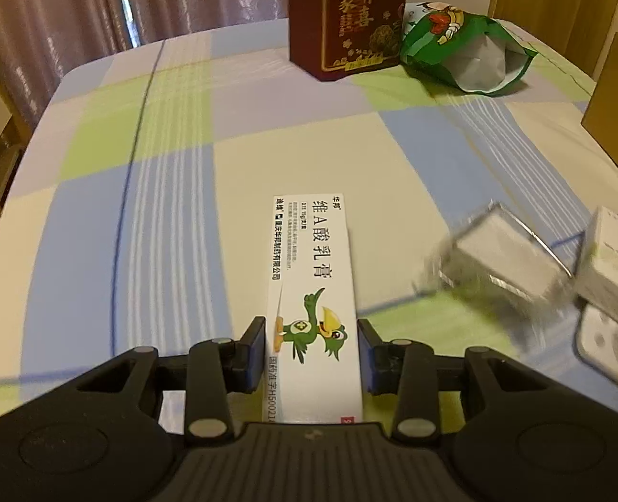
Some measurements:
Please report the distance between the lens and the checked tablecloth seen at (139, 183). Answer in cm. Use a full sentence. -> The estimated depth of the checked tablecloth seen at (139, 183) from the camera is 24 cm.
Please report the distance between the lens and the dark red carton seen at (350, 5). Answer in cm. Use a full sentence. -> The estimated depth of the dark red carton seen at (350, 5) from the camera is 26 cm.
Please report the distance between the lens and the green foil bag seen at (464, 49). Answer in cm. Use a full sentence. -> The estimated depth of the green foil bag seen at (464, 49) from the camera is 27 cm.
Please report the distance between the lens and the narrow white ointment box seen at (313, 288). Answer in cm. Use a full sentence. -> The estimated depth of the narrow white ointment box seen at (313, 288) from the camera is 14 cm.
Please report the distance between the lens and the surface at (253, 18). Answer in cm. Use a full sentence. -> The estimated depth of the surface at (253, 18) from the camera is 110 cm.
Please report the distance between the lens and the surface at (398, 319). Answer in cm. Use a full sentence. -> The estimated depth of the surface at (398, 319) from the camera is 18 cm.
